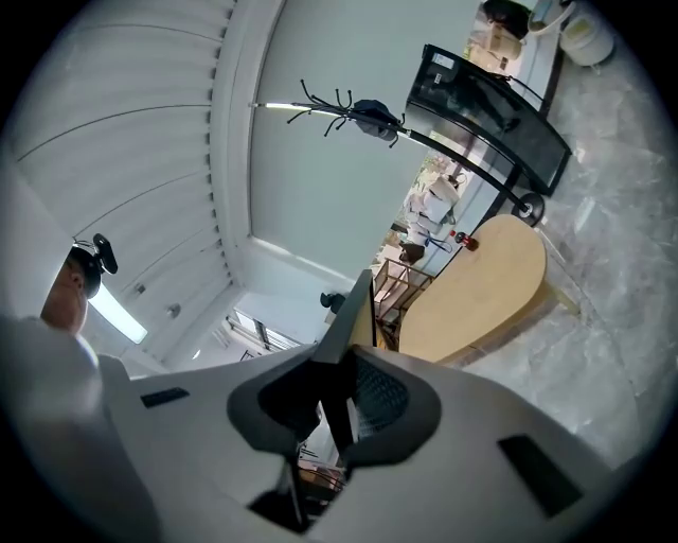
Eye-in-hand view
In the actual world, the surface at (315, 302) is how far from the surface at (215, 360)? [feet] Number only. Answer: 21.8
Which lies at a shorter distance from the camera: the surface at (315, 302) or the surface at (331, 257)? Answer: surface at (331, 257)
What's the z-distance of the surface at (291, 223) from the camera? [feet] Number only. Answer: 6.4
Depth estimate for the surface at (215, 360), please. [feet] Number only. Answer: 17.4
Estimate the camera's range to the surface at (434, 174). [feet] Number only. Answer: 3.7
Tell me how far into the scene the surface at (373, 222) sits, measured from the camera. [feet] Number only. Answer: 5.4
Quick one: depth of the surface at (458, 274)? [feet] Number only. Answer: 2.4
Next, the distance between the surface at (434, 174) and the surface at (373, 222). [feet] Number only. Answer: 2.5
